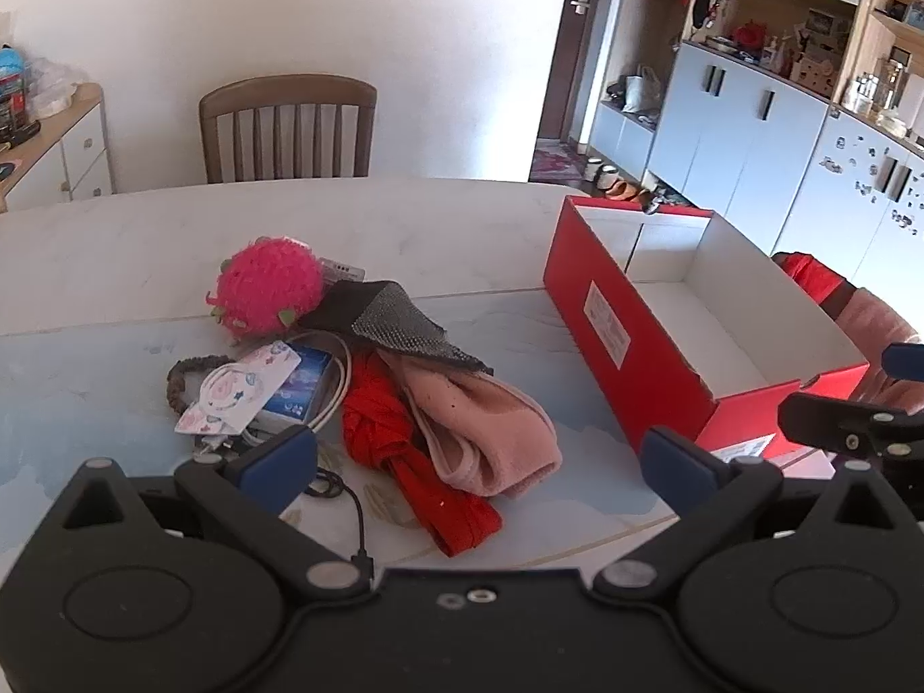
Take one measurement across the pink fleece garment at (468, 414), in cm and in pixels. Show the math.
Real size ≈ 6.7 cm
Endpoints: (423, 436), (518, 391)
Apparent size = √((518 - 423)² + (436 - 391)²) = 105 px
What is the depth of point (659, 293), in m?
0.563
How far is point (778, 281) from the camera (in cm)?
44.5
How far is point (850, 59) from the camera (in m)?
1.410
